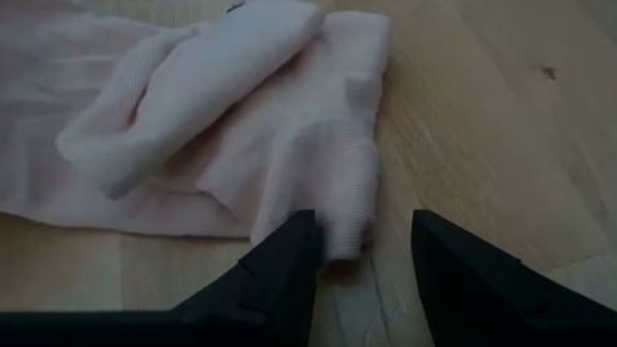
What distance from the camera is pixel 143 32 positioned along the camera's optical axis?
14.8 centimetres

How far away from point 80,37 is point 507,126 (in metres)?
0.144

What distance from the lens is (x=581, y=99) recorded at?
129 millimetres

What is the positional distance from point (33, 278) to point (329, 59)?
10.6 centimetres

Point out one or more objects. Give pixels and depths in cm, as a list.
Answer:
- pale pink garment [207,115]: 11.3 cm

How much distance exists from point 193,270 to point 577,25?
156 mm

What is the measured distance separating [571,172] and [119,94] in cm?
13.2

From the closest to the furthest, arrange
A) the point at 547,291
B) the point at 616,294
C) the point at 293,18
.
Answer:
1. the point at 547,291
2. the point at 616,294
3. the point at 293,18

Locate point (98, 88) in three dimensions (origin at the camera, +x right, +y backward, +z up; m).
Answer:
(-0.068, -0.136, 0.028)

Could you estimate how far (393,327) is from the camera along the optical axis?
0.342ft

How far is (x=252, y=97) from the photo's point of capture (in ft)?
0.397

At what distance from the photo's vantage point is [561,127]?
12.5 cm

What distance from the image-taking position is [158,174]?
4.72 inches

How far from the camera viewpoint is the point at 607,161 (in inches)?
4.66

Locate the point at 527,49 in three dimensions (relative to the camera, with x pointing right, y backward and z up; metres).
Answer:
(0.078, -0.141, 0.044)

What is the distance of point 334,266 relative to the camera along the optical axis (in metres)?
0.113

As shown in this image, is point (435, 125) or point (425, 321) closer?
point (425, 321)

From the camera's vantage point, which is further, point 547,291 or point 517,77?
point 517,77
